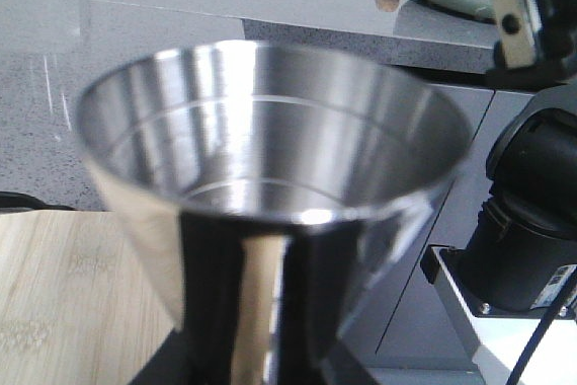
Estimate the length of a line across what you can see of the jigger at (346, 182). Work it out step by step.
Real span ≈ 5.9 cm
Edge pixels: (151, 280), (465, 123)
Span in pixels = √((465 − 151)² + (280 − 123)²) = 351 px
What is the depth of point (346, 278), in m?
0.062
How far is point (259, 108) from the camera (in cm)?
11.1
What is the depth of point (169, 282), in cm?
6.7
